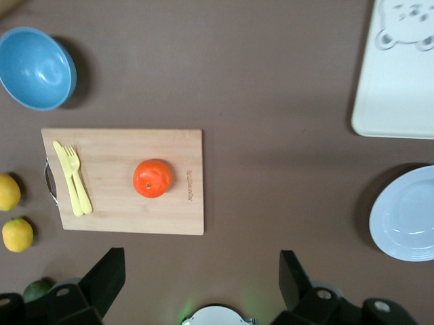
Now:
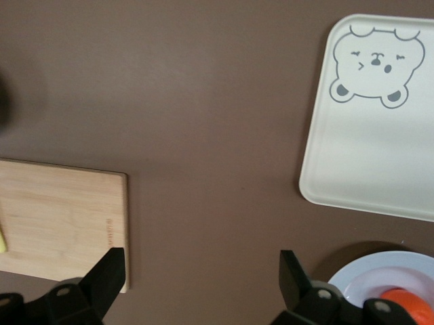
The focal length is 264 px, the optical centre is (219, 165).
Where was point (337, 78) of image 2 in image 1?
[382, 29]
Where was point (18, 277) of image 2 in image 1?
[102, 235]
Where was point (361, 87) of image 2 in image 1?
[402, 35]
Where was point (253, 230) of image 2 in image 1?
[312, 165]
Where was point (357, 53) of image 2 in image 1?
[399, 6]
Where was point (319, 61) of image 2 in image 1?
[367, 16]
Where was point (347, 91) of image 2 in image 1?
[391, 39]
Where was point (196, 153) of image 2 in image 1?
[265, 104]
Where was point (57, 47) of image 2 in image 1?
[136, 19]
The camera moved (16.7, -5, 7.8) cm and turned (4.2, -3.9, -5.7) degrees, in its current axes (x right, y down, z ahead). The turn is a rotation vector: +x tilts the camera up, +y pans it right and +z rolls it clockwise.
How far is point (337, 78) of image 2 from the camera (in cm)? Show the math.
Match in image 1: (382, 29)
Lens distortion: small
With the camera's turn undone = (382, 29) rotated by (-4.2, 3.9, 5.7) degrees = (414, 65)
Disparity in x = 414 - 337 = 77 px
Pixels from centre = 414 - 219 = 195 px
Depth = (focal length * move right - pixels from centre * move ahead) / disparity = (264 * 16.7 - 195 * 7.8) / 77 = (4408.8 - 1521) / 77 = 2887.8 / 77 = 37.5 cm
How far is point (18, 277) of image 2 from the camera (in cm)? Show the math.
Match in image 1: (102, 235)
Lens distortion: small
With the camera's turn undone = (102, 235) rotated by (-4.2, 3.9, 5.7) degrees = (114, 243)
Disparity in x = 114 - 18 = 96 px
Pixels from centre = 114 - 219 = -105 px
Depth = (focal length * move right - pixels from centre * move ahead) / disparity = (264 * 16.7 - (-105) * 7.8) / 96 = (4408.8 - (-819)) / 96 = 5227.8 / 96 = 54.5 cm
